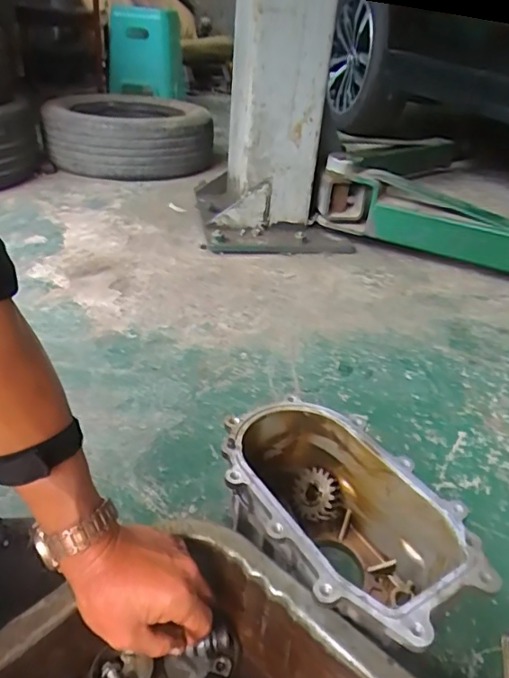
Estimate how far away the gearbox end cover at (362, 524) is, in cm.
51.8
